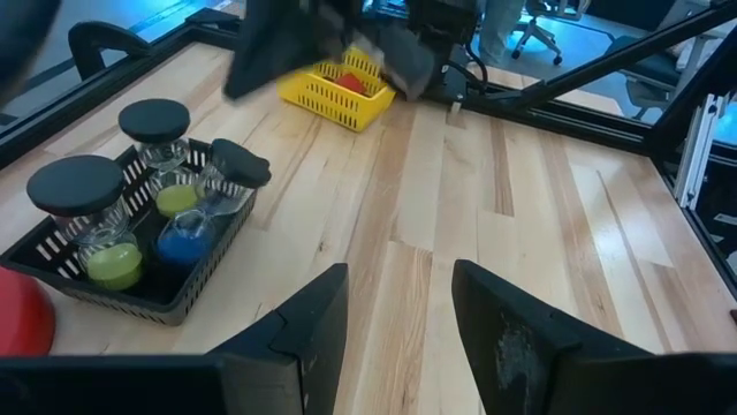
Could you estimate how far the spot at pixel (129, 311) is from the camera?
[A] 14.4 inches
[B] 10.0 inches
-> B
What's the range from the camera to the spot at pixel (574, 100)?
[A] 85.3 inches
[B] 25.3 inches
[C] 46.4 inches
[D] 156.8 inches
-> B
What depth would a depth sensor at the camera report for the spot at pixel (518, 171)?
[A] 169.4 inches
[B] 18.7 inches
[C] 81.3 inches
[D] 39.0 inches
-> B
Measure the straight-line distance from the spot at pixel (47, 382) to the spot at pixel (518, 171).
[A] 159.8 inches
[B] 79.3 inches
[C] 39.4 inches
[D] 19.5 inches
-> D
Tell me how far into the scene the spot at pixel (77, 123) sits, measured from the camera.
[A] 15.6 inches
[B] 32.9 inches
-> A
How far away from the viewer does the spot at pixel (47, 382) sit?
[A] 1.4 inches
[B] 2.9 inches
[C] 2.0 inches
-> A
